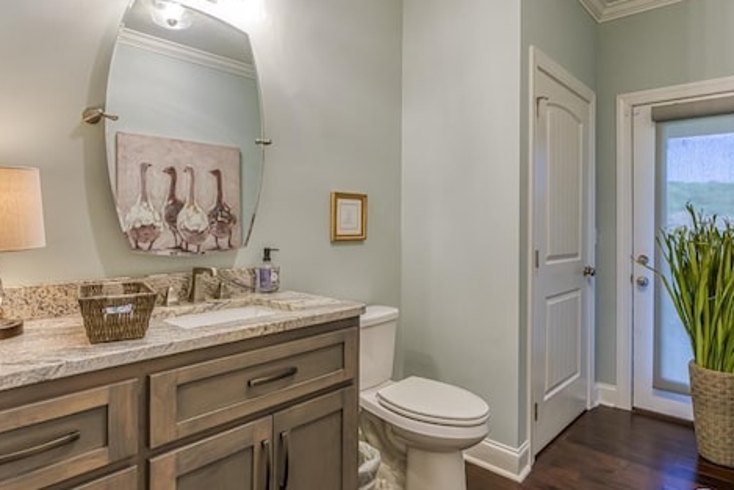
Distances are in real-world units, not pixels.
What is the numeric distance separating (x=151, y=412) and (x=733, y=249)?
2662 mm

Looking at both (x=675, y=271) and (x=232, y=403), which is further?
(x=675, y=271)

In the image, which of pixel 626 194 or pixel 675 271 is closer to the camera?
pixel 675 271

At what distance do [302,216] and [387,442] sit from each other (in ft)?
3.60

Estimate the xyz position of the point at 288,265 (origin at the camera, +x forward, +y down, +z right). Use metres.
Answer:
(2.10, 0.09, -0.35)

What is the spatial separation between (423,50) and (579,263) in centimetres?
163

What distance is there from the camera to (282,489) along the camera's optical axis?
4.59ft

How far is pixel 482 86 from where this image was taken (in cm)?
234

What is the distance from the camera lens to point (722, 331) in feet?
7.80

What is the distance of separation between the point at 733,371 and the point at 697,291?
42cm

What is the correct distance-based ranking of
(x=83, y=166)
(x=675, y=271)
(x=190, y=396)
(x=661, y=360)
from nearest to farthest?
(x=190, y=396) < (x=83, y=166) < (x=675, y=271) < (x=661, y=360)

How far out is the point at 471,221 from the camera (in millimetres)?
2426

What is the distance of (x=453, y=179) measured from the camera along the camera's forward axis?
8.17 feet

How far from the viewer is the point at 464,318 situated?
248cm

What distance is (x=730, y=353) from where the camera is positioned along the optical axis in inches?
93.5

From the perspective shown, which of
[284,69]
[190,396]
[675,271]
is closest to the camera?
[190,396]

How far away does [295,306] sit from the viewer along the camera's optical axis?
1.63 metres

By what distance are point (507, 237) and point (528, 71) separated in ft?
2.73

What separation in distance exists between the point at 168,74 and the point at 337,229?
102cm

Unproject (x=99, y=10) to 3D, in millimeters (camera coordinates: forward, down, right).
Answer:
(1481, -765, -870)

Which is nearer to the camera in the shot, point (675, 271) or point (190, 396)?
point (190, 396)

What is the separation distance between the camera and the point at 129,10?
1522 mm

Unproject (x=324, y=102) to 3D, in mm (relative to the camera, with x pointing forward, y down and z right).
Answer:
(2227, -693, -205)
